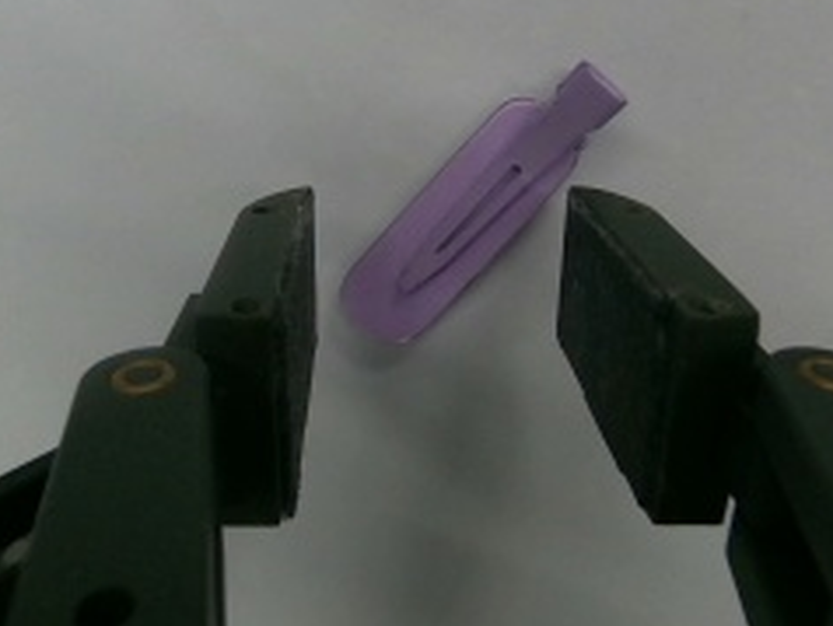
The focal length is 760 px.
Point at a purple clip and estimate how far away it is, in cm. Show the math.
Pixel: (509, 169)
Opposite edges: (363, 328), (597, 72)
Span in the image = sqrt((597 - 363)^2 + (328 - 72)^2) = 347 px
Physical span ≈ 5.3 cm
Distance = focal length * physical span / span in the image = 760 * 5.3 / 347 = 11.6 cm
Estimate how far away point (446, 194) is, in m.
0.12
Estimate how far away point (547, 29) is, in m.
0.12
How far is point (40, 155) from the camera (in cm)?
12.6
